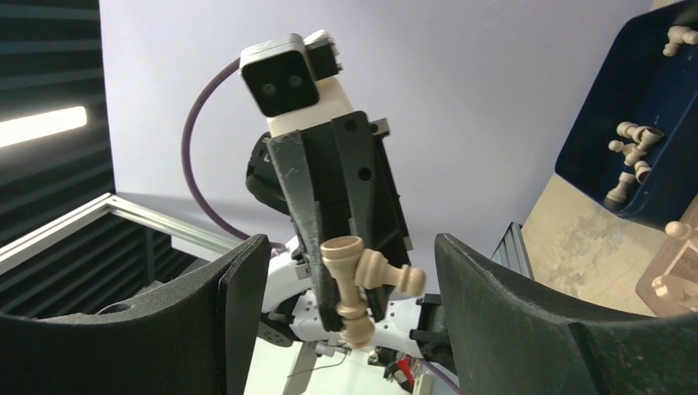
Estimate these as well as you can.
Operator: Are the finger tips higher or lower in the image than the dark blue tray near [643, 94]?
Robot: lower
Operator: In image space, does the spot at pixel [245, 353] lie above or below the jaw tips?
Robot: below
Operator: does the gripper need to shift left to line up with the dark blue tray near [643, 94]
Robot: no
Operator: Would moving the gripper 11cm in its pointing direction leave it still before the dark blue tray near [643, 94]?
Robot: yes
